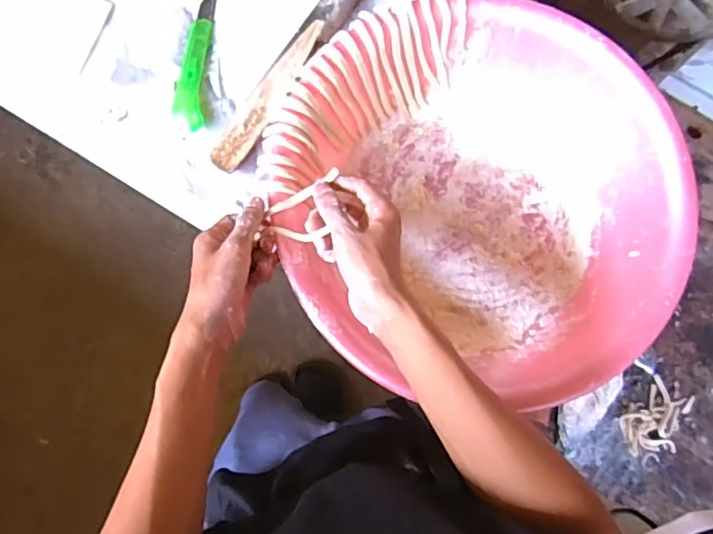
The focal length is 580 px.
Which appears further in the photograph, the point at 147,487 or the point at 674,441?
the point at 674,441

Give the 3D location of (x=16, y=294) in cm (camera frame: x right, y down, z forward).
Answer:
(-85.6, 7.1, 147.8)

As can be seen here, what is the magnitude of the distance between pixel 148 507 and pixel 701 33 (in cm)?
105.8

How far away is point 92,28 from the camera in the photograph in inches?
27.12

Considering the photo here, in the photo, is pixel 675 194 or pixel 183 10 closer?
pixel 675 194

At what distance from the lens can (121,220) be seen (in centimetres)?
151.3

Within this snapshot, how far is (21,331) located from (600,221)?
1.386 meters

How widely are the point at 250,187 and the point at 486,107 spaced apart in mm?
294

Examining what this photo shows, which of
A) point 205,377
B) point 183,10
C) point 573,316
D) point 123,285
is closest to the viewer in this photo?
point 205,377

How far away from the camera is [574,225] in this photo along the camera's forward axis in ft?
2.228

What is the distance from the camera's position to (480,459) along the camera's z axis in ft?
1.440

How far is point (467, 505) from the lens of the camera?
1.415 feet

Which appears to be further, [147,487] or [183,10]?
[183,10]

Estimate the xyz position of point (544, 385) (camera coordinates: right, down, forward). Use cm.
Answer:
(17.9, 11.3, 54.9)

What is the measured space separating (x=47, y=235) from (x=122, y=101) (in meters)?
0.981

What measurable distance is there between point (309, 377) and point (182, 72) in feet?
2.932

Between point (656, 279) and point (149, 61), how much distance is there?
2.001 ft

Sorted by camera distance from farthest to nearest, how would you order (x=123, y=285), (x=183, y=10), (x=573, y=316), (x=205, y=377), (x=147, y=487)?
(x=123, y=285)
(x=183, y=10)
(x=573, y=316)
(x=205, y=377)
(x=147, y=487)

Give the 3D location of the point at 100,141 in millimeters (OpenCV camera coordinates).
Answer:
(-291, -143, 666)

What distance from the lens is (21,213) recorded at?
1499 mm

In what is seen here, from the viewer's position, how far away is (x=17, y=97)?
0.662 meters

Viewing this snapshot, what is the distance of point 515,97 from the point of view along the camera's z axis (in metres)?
0.673

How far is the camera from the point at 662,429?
65.6 cm
